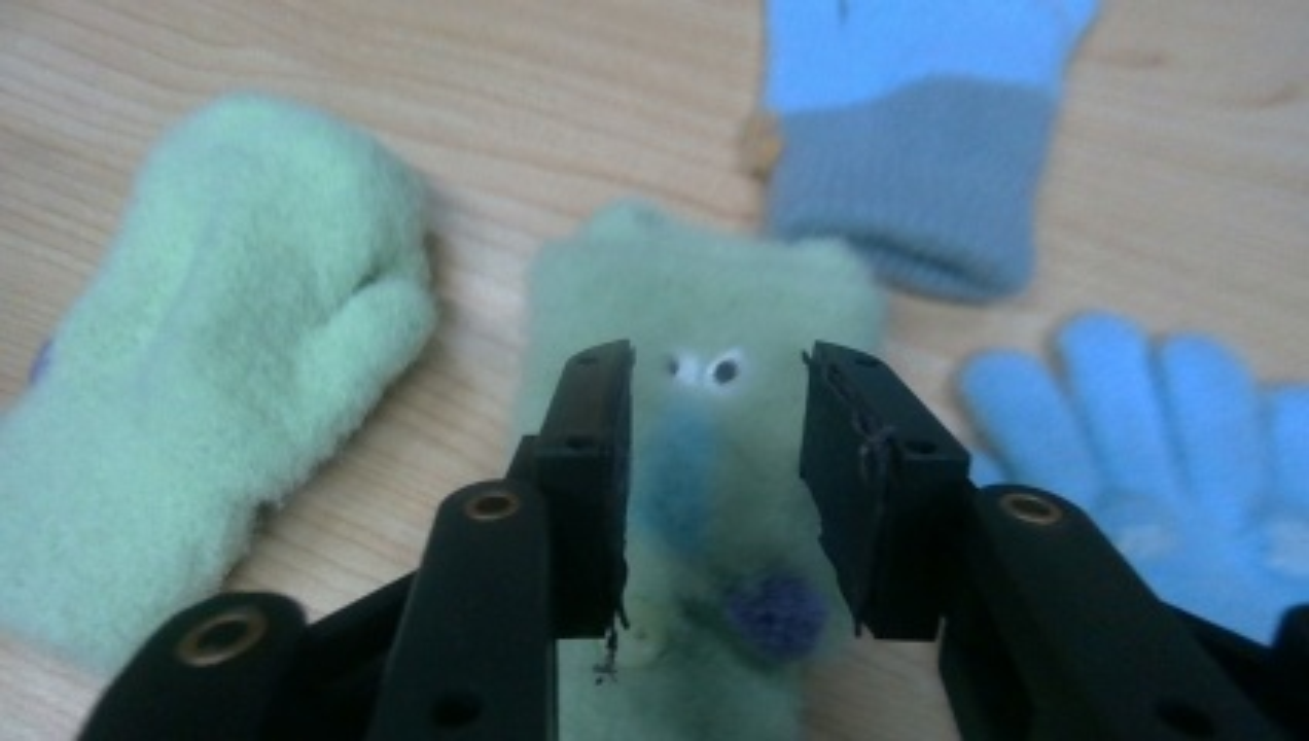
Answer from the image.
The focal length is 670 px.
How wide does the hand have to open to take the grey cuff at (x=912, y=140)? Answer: I'd put it at 5.6 cm.
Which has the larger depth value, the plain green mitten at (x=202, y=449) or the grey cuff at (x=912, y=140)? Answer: The grey cuff, it's more distant.
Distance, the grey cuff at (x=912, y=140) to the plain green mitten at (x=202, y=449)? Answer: They're about 16.3 cm apart.
